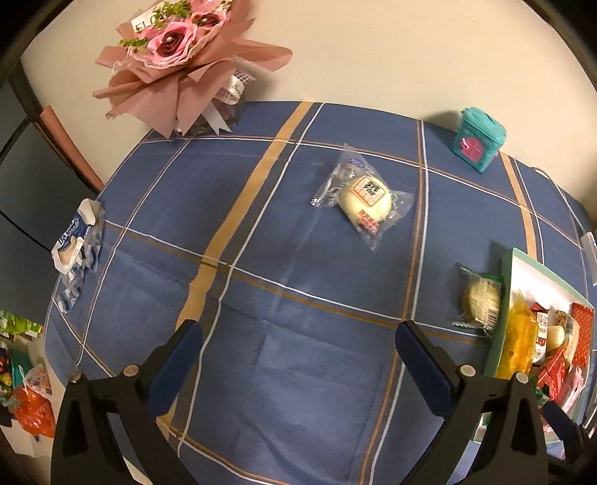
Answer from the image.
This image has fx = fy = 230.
depth to the spot at 390,119 (centimetres)	35
closer to viewer the spot at 402,370 vs the spot at 237,272	spot at 402,370
the spot at 230,66 compared to the spot at 341,435, nearer	spot at 341,435
camera depth of the spot at 283,330 (centimetres)	22
lens-to-spot at 212,370 distance (centimetres)	21
